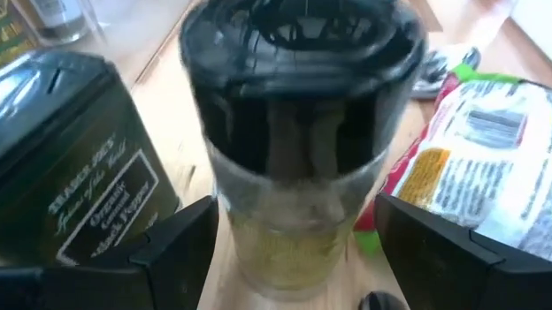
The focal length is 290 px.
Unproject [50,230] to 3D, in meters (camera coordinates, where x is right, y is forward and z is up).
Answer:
(-0.061, 0.076, -0.021)

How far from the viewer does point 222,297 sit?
117mm

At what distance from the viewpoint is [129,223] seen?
0.351 feet

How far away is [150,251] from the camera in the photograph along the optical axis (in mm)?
63

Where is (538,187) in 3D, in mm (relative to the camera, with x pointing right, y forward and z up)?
(92, 99, -11)

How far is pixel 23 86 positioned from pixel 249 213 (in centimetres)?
7.0

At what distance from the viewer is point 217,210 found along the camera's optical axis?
103 mm

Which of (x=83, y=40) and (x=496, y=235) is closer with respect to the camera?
(x=496, y=235)

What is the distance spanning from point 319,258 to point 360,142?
53 millimetres

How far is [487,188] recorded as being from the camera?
0.10 meters

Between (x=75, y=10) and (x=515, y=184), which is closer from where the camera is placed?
(x=515, y=184)

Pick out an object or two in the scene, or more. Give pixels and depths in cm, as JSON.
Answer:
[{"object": "spice jar", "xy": [299, 164], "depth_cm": 5.8}]

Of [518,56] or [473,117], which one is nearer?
[473,117]

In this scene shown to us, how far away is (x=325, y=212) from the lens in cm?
7.3

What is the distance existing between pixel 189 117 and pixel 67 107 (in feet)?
0.38

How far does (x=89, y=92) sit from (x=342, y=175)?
2.82 inches

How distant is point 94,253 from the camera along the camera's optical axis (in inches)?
3.66

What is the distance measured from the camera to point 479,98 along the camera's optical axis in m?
0.15
